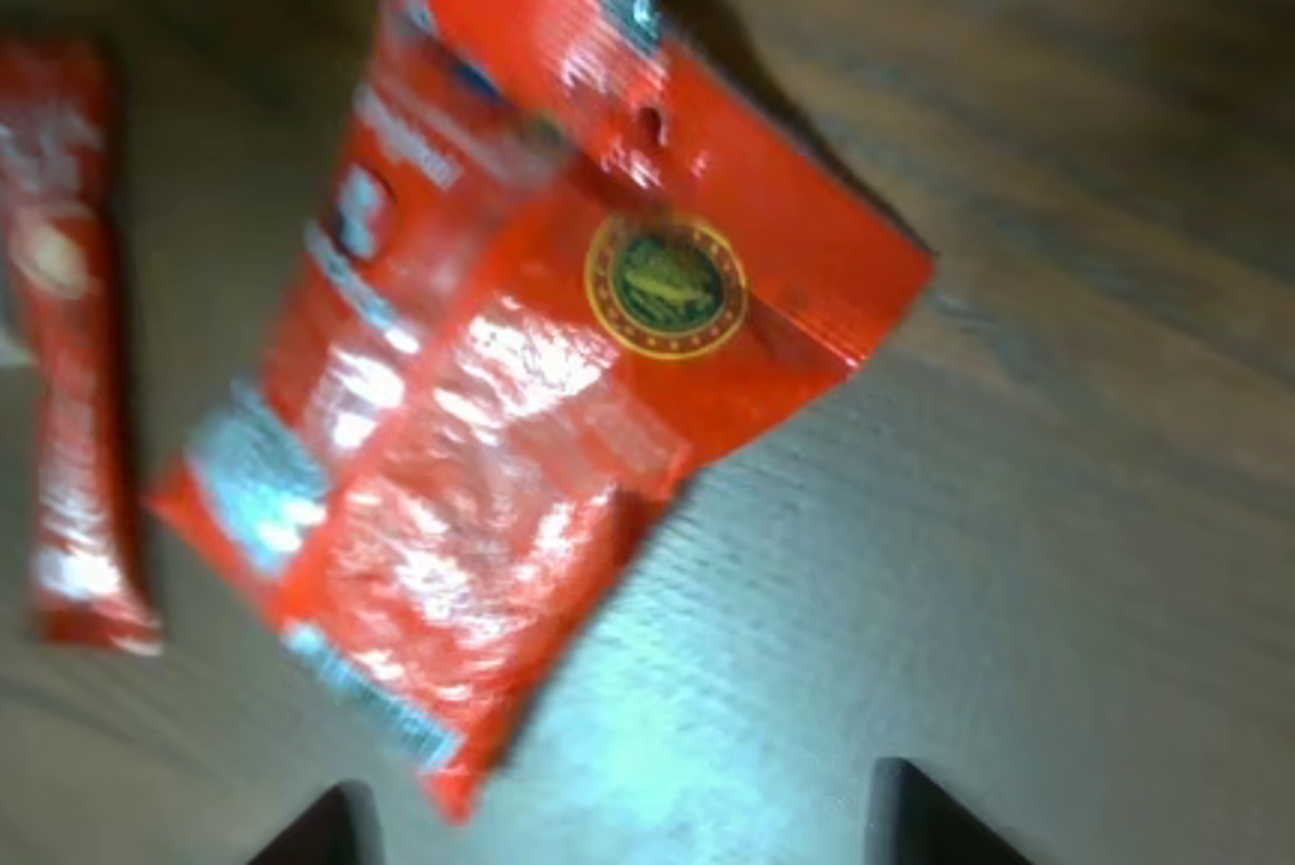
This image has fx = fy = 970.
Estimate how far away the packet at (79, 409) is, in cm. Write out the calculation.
Actual span ≈ 15.2 cm
Edges: (35, 44), (108, 644)
Apparent span = √((108 - 35)² + (644 - 44)²) = 604 px
Distance = focal length × actual span / apparent span = 970 × 15.2 / 604 = 24.4 cm
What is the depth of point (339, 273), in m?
0.187
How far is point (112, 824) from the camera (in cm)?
29.8
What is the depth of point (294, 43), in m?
0.214
